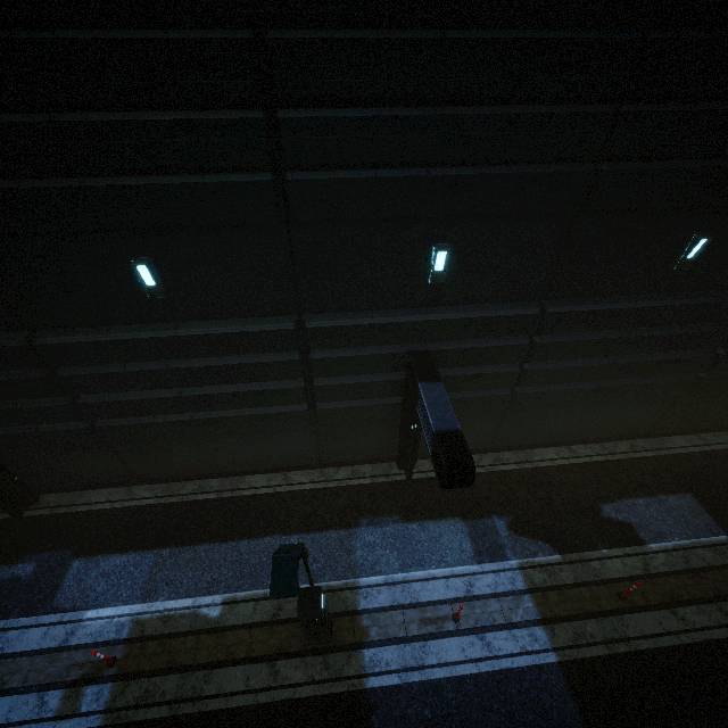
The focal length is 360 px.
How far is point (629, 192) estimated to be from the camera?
7.27m

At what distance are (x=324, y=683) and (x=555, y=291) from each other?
10.5 m

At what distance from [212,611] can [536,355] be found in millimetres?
10750

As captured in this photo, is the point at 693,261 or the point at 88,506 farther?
the point at 88,506

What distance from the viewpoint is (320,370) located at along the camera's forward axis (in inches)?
371

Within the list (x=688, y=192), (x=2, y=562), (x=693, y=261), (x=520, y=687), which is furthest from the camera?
(x=2, y=562)

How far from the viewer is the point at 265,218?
6859 millimetres

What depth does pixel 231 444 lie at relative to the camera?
11289 millimetres

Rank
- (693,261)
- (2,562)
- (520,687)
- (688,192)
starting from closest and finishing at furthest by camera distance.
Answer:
(688,192) < (520,687) < (693,261) < (2,562)

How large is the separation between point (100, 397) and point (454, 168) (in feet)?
32.5

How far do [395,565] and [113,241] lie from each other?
10.2 metres

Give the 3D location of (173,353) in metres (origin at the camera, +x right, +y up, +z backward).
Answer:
(-4.51, 0.26, -8.61)

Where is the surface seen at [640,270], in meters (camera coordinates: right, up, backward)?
(6.65, 2.25, -8.73)

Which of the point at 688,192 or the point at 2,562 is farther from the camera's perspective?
the point at 2,562

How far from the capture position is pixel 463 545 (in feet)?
34.2

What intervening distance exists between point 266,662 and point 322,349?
743 centimetres

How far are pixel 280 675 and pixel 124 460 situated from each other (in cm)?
747

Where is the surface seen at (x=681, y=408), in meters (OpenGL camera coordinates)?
(11.00, -1.55, -12.59)

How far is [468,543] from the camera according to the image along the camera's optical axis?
34.4ft

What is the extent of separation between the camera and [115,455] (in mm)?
11062

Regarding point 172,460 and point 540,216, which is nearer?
point 540,216

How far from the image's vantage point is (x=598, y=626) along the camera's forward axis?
897 cm

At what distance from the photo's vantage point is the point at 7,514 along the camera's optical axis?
1116 cm
